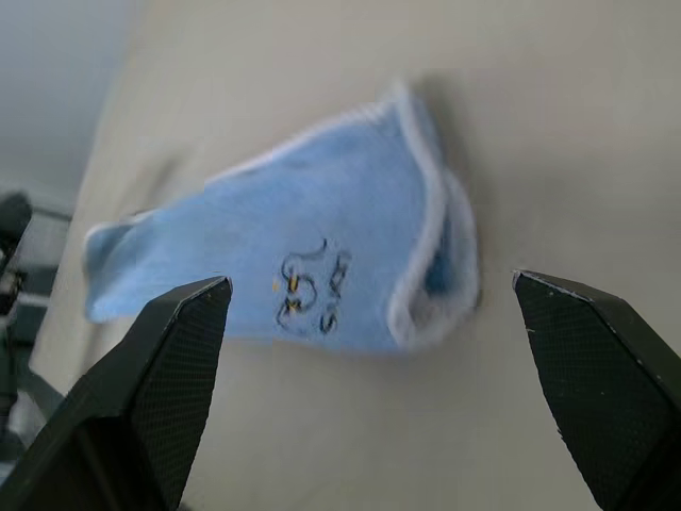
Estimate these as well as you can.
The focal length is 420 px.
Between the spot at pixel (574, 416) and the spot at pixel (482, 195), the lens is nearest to the spot at pixel (574, 416).
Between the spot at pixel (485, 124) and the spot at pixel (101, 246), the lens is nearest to the spot at pixel (485, 124).
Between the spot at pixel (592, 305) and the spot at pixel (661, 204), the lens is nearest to the spot at pixel (592, 305).
